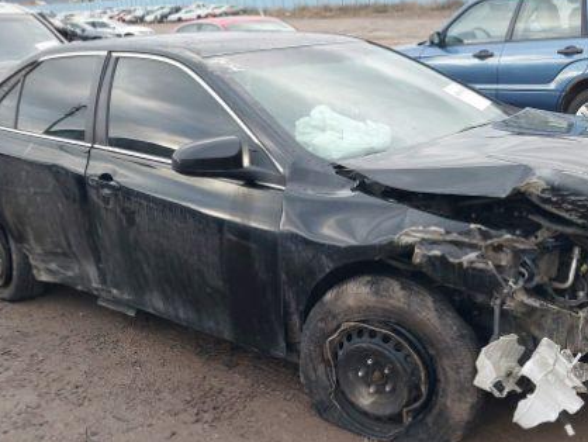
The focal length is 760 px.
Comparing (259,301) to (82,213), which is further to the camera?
(82,213)

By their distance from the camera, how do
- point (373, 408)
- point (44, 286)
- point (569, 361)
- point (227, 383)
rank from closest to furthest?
1. point (569, 361)
2. point (373, 408)
3. point (227, 383)
4. point (44, 286)

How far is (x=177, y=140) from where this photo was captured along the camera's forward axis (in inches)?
145

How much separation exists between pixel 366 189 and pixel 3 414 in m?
2.07

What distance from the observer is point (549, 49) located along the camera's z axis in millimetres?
7438

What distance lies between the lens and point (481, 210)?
9.54ft

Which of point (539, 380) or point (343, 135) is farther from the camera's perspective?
point (343, 135)

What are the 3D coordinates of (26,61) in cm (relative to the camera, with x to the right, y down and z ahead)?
(-163, -97, 480)

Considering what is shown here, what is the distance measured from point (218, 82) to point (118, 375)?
160 centimetres

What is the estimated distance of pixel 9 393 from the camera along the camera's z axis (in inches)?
155

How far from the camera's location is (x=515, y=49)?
774 cm

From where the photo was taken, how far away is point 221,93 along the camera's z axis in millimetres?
3522

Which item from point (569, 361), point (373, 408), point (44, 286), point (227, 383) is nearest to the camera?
point (569, 361)

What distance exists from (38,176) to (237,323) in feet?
5.23

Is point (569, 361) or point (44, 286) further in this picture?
point (44, 286)

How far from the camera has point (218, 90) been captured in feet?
11.6

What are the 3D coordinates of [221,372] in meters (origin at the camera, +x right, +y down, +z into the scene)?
(-0.37, 0.77, 3.90)

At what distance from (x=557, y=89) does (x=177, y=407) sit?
530cm

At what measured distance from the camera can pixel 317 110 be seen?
3.56 metres

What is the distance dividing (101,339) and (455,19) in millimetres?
5713

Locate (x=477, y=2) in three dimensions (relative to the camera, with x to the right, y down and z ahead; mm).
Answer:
(1984, -2366, 8173)

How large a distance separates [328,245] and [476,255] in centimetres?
65

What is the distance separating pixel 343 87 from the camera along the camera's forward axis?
380 cm
